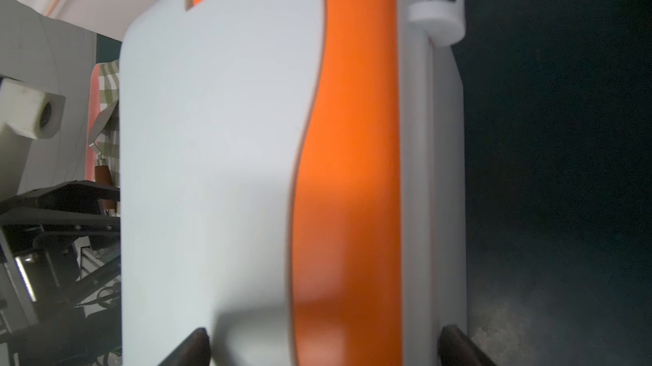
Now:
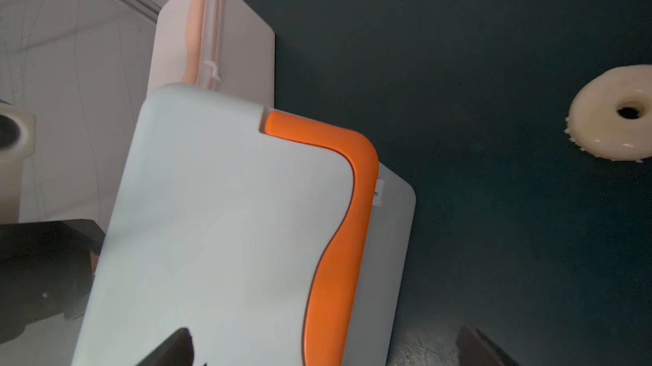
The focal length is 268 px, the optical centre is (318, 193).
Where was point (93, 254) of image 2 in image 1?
moved
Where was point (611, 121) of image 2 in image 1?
out of view
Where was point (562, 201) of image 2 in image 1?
[616, 80]
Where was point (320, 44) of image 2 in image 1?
out of view
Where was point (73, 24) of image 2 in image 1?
out of view
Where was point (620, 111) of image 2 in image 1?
out of view
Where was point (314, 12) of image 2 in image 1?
out of view
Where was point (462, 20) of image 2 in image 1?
out of view
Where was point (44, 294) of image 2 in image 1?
moved
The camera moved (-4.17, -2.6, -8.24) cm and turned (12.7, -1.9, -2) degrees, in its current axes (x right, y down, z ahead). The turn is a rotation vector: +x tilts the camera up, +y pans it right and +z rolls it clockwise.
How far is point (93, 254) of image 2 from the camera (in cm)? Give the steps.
In image 1: it moved, so can't triangulate
Depth by eye ≈ 19.7 cm
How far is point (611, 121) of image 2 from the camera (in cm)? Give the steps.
In image 1: out of view, so can't triangulate
Depth by eye ≈ 20.5 cm
